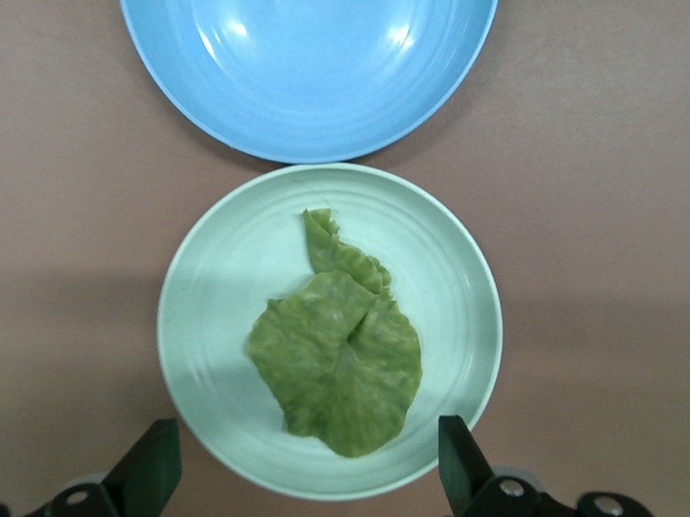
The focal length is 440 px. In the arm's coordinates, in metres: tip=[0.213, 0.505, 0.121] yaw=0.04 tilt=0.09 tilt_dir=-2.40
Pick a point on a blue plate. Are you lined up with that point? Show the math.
Blue plate: at (314, 67)
Where the gripper would land: (330, 338)
Offset right in the image ≈ -0.008 m
Offset up in the image ≈ 0.151 m
Image right, in the arm's axes = (cos(yaw), sin(yaw)) = (cos(0.04), sin(0.04)) = (0.999, 0.040)
Image up, in the arm's axes = (-sin(yaw), cos(yaw)) = (-0.040, 0.999)
Move = offset right × image right + offset up × image up = -0.008 × (0.999, 0.040) + 0.151 × (-0.040, 0.999) = (-0.014, 0.151) m
New position = tip + move = (0.213, 0.505) + (-0.014, 0.151) = (0.199, 0.656) m
Length of the move = √((-0.014)² + 0.151²) = 0.152 m
Lined up (within 0.02 m)? 0.152 ≥ 0.02, so no
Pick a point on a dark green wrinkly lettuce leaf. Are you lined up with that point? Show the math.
Dark green wrinkly lettuce leaf: at (339, 351)
Where the gripper would land: (330, 338)
Offset right in the image ≈ 0.005 m
Offset up in the image ≈ -0.009 m
Image right, in the arm's axes = (cos(yaw), sin(yaw)) = (cos(0.04), sin(0.04)) = (0.999, 0.040)
Image up, in the arm's axes = (-sin(yaw), cos(yaw)) = (-0.040, 0.999)
Move = offset right × image right + offset up × image up = 0.005 × (0.999, 0.040) + (-0.009) × (-0.040, 0.999) = (0.005, -0.009) m
New position = tip + move = (0.213, 0.505) + (0.005, -0.009) = (0.218, 0.496) m
Length of the move = √(0.005² + (-0.009)²) = 0.010 m
Lined up (within 0.02 m)? 0.010 < 0.02, so yes
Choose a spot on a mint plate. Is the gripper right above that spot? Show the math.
Mint plate: at (200, 317)
Where the gripper would land: (330, 338)
Offset right in the image ≈ -0.079 m
Offset up in the image ≈ 0.009 m
Image right, in the arm's axes = (cos(yaw), sin(yaw)) = (cos(0.04), sin(0.04)) = (0.999, 0.040)
Image up, in the arm's axes = (-sin(yaw), cos(yaw)) = (-0.040, 0.999)
Move = offset right × image right + offset up × image up = -0.079 × (0.999, 0.040) + 0.009 × (-0.040, 0.999) = (-0.079, 0.006) m
New position = tip + move = (0.213, 0.505) + (-0.079, 0.006) = (0.134, 0.511) m
Length of the move = √((-0.079)² + 0.006²) = 0.079 m
Lined up (within 0.02 m)? 0.079 ≥ 0.02, so no
